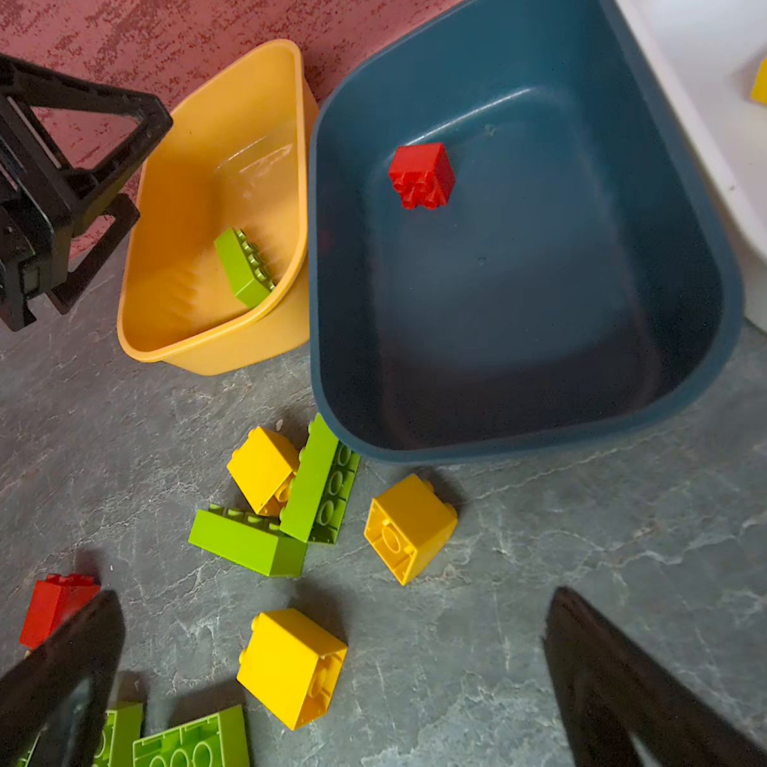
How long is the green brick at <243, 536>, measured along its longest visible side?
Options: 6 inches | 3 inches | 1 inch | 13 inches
3 inches
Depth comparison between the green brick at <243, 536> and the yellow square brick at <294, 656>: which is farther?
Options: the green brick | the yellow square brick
the green brick
